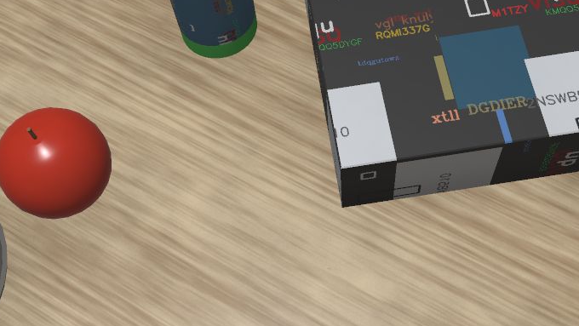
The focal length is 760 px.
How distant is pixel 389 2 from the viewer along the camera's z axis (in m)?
0.494

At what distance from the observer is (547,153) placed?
0.460m

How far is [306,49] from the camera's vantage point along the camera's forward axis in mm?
552

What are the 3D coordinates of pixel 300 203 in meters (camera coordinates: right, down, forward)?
(0.007, 0.027, 0.495)

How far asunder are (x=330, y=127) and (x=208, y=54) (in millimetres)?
126

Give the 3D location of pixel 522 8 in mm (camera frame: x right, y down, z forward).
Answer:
(147, -97, 484)

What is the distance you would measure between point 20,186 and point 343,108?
7.85 inches

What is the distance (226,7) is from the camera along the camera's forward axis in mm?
509

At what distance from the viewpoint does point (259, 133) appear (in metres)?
0.522

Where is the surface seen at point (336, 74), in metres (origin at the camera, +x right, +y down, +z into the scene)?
(0.029, -0.055, 0.472)

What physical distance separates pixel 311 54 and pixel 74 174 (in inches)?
7.55

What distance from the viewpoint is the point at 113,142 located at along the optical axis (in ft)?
1.733

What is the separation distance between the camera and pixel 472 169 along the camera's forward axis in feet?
1.530

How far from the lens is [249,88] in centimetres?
54.0

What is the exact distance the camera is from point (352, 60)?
476 millimetres
